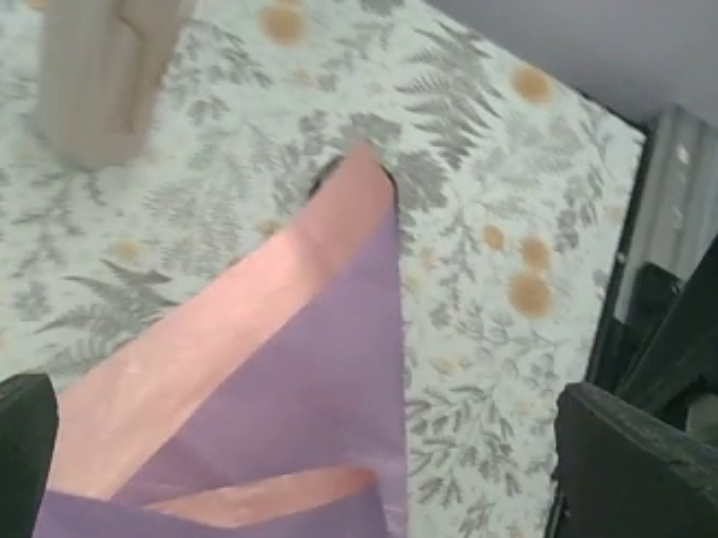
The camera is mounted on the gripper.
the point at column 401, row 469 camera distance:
0.552 m
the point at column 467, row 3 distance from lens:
0.824 m
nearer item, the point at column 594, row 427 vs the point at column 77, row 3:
The point at column 594, row 427
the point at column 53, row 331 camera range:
0.546 m
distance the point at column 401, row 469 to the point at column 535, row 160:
0.334 m
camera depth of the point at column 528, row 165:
0.760 m
